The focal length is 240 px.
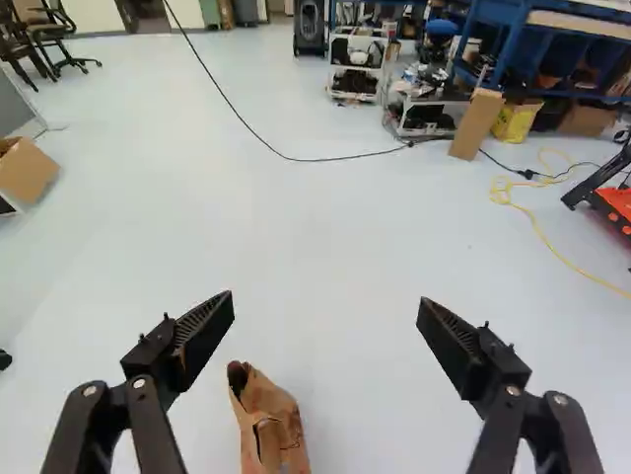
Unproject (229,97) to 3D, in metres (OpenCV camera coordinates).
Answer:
(-1.042, -1.657, 2.562)

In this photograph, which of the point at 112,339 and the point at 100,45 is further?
the point at 100,45

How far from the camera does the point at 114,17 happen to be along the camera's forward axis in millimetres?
4568

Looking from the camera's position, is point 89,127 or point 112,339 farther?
point 89,127

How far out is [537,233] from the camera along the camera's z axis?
1358mm

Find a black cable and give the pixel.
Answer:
[345, 158]

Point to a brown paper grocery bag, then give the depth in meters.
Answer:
[273, 420], 0.577 meters

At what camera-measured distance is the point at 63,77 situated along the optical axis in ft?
10.280

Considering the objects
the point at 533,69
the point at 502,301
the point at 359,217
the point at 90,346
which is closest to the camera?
the point at 90,346

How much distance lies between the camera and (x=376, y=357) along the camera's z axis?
906 mm

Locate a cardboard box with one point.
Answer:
(27, 173)

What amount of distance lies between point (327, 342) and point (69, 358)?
1.003m

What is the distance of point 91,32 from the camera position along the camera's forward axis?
4.636m

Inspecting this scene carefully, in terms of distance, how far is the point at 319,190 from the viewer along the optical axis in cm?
156.9

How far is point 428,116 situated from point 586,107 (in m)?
1.614

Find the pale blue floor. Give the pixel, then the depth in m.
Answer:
(325, 248), 1.252 m

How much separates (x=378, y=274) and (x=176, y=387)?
1.092 metres

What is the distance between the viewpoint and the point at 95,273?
3.675 ft

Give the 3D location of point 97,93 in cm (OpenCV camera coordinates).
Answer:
(-268.9, -183.3, 267.8)

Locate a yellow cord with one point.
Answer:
(572, 268)

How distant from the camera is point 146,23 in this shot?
16.688ft

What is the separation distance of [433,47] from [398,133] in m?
1.137
